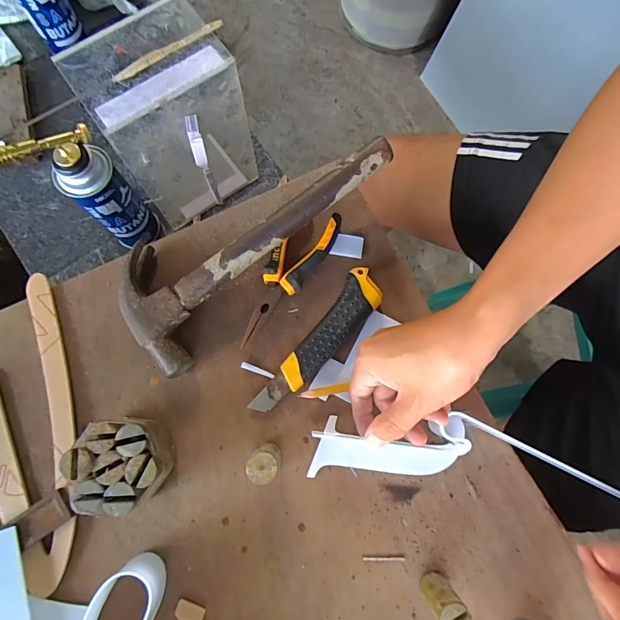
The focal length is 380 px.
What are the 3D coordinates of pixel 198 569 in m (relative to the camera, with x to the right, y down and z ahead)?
(-0.096, 0.224, 0.332)

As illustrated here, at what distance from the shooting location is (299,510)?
13.52 inches

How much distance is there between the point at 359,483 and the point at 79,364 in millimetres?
286

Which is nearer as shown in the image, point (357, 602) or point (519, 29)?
point (357, 602)

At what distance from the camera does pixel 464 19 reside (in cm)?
115.6

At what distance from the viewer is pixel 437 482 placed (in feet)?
1.15

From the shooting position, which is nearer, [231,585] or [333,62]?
[231,585]

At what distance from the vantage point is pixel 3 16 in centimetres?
65.4

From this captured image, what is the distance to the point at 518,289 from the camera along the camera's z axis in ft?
0.86

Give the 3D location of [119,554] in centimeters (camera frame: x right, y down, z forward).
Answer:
(-16.4, 21.2, 33.2)

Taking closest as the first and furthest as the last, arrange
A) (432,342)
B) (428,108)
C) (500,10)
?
(432,342), (500,10), (428,108)

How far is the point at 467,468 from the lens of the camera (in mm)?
355

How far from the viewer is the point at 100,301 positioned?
0.38 meters

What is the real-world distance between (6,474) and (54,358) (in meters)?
0.11

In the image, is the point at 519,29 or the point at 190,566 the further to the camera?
the point at 519,29

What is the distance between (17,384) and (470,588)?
44.9 cm

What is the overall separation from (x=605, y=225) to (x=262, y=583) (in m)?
0.39

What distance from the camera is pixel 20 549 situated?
323 millimetres

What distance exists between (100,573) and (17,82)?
71.9cm

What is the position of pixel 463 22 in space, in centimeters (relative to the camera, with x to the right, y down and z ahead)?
(46.5, -86.9, 116.2)

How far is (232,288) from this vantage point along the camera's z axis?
15.28 inches

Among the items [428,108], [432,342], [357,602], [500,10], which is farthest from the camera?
[428,108]

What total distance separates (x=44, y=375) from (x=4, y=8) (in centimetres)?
69.2
